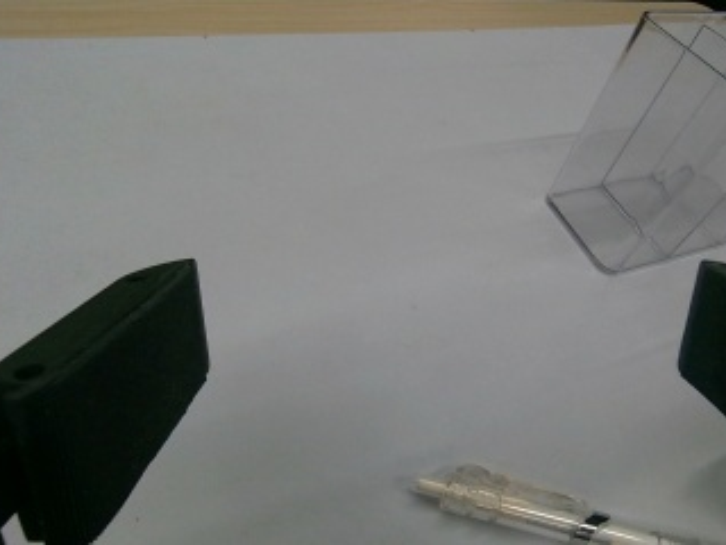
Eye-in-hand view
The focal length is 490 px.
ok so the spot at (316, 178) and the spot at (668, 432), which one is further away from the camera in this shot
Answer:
spot at (316, 178)
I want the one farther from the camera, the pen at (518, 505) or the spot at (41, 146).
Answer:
spot at (41, 146)
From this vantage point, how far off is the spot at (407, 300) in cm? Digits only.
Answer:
21.3
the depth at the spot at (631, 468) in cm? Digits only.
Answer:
17.6
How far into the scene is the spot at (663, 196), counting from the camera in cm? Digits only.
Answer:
19.7
